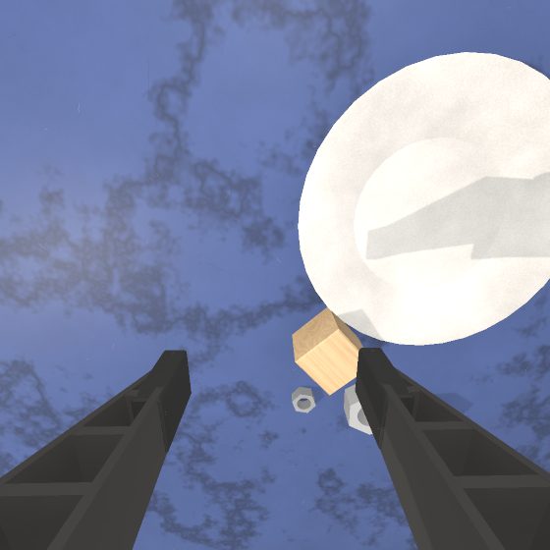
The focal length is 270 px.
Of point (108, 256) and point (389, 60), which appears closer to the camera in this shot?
point (389, 60)

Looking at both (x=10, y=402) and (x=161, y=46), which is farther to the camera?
(x=10, y=402)

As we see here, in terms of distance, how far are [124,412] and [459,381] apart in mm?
235

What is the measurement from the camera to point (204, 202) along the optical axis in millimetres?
171

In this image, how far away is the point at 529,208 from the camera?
162 mm

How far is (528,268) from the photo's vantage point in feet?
0.556

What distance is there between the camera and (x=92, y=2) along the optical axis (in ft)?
0.460

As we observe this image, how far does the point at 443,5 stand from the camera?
0.140 metres

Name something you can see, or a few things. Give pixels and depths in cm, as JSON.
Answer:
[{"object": "plate", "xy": [433, 200], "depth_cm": 16.6}, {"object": "cube", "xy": [327, 351], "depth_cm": 16.4}, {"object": "nut", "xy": [303, 404], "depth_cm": 21.5}]

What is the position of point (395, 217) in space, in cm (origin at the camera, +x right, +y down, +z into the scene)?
(7.4, -3.5, 16.9)

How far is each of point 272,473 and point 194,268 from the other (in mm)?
196

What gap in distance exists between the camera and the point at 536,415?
221 mm

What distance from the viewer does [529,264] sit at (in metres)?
0.169

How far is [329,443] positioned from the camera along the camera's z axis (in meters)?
0.231

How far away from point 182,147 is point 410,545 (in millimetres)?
407

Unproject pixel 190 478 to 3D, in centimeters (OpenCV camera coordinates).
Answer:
(-7.6, 18.2, 24.5)

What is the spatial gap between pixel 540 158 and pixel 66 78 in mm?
265

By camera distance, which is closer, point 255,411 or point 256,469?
point 255,411
